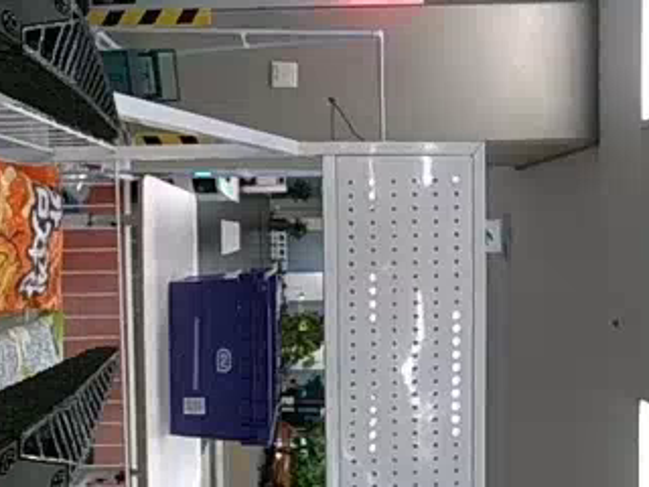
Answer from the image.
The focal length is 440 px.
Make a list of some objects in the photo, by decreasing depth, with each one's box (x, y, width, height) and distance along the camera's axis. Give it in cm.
- blue plastic crate: [170, 272, 110, 172]; 137.7 cm
- white perforated metal panel: [324, 156, 161, 331]; 51.1 cm

